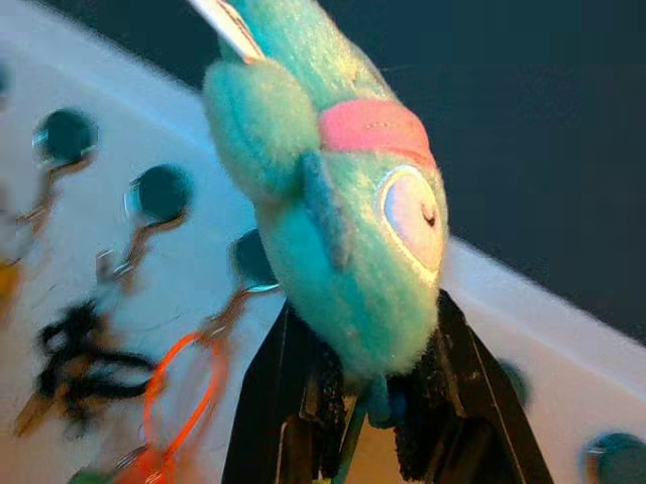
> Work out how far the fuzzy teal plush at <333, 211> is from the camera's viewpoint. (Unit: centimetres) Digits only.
6.4
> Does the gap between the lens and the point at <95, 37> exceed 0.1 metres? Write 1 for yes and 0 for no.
1
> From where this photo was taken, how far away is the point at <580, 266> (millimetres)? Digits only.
132
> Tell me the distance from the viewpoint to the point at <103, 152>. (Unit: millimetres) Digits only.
144
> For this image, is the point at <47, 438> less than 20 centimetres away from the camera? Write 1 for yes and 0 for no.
1
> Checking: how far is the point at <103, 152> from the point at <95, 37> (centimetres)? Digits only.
4.6
